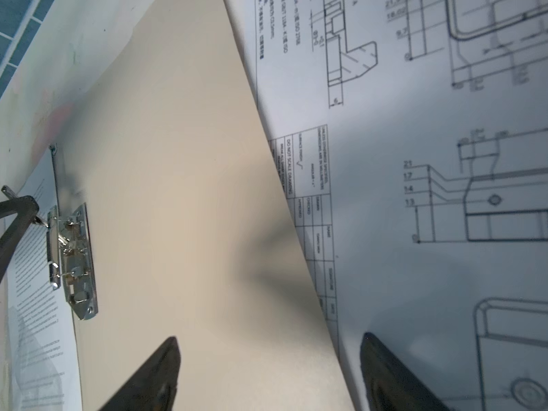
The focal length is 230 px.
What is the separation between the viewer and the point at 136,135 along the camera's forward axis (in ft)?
0.603

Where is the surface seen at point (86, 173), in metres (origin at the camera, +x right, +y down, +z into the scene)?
(-0.188, -0.030, 0.224)

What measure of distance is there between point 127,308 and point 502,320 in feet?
0.715

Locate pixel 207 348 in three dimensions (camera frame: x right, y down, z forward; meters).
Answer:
(-0.040, 0.081, 0.135)

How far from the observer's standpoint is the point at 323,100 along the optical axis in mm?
114

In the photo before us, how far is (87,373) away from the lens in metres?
0.200

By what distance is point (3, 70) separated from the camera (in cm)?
41.6

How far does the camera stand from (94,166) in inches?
8.48

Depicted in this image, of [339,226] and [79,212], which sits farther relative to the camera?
[79,212]

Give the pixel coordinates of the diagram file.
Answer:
(465,178)

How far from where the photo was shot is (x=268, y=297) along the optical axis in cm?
11.9

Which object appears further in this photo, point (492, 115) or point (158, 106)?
point (158, 106)

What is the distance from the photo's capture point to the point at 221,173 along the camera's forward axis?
13.9cm

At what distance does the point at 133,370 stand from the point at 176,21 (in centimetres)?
24.7

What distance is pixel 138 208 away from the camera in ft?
0.576

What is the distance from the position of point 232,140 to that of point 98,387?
9.05 inches

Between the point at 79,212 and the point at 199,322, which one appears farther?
the point at 79,212

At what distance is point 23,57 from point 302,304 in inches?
22.09
